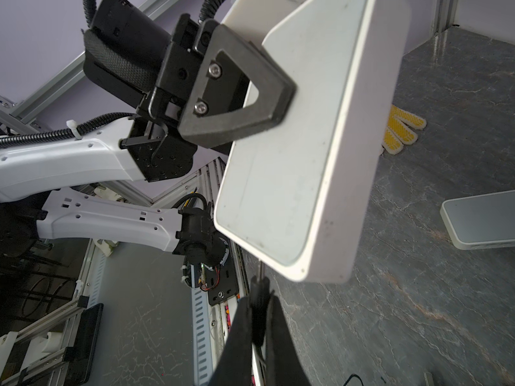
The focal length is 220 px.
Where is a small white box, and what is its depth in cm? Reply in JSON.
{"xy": [503, 219], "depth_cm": 30.5}
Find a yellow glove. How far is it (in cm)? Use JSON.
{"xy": [400, 135], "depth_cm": 46.0}
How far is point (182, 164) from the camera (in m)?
0.247
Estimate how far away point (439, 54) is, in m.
0.531
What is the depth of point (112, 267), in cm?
67.9
